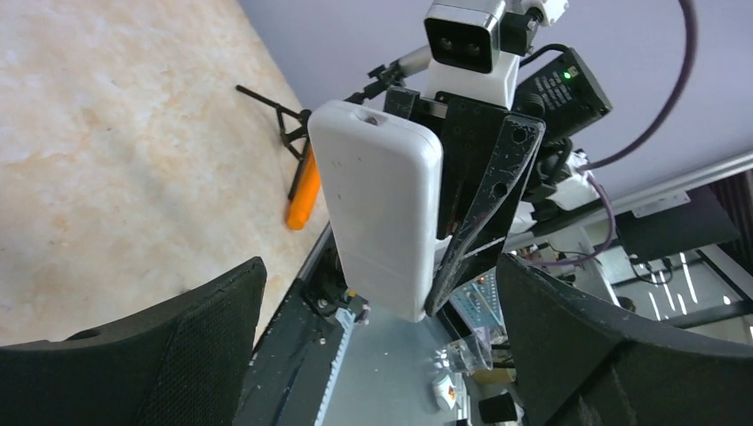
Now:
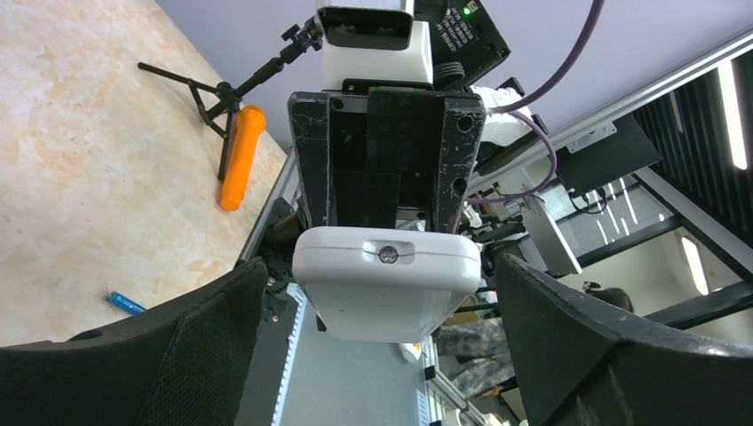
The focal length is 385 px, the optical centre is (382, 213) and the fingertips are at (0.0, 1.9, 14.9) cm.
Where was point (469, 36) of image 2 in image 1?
[568, 98]
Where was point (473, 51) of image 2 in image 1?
[571, 110]
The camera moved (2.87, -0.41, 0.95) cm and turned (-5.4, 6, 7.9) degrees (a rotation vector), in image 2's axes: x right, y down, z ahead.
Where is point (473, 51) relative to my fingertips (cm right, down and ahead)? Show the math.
Same point in image 1: (571, 110)
Lens distortion: small
Without the rotation = (571, 110) rotated by (5.4, -6, -7.9) degrees = (511, 53)
Shift in x = 511 − 473 = 38 px
Pixels from centre = 511 − 382 = 129 px
Depth = (focal length × move right − pixels from centre × move ahead) ÷ shift = (385 × 2.87 − 129 × 0.95) ÷ 38 = (1104.95 − 122.55) ÷ 38 = 982.4 ÷ 38 = 25.9 cm
Right of the camera = (x − centre x) × depth ÷ focal length = (473 − 382) × 25.9 ÷ 385 = 6.1 cm
Down from the camera = (y − centre y) × depth ÷ focal length = (51 − 213) × 25.9 ÷ 385 = -10.9 cm
From the fingertips = (right, down, depth) − fingertips = (6.1, -10.9, 25.9) − (0.0, 1.9, 14.9) = (6.1, -12.8, 11.0) cm
If I closed now, would that point be between the fingertips? no
